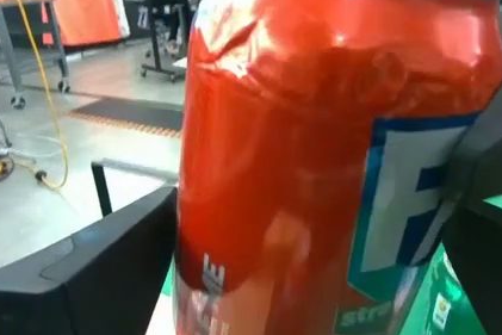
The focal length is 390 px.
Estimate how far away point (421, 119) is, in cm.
6.1
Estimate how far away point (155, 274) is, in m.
0.090
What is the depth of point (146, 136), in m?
2.908
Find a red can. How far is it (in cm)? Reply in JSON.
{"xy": [348, 61], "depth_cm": 5.9}
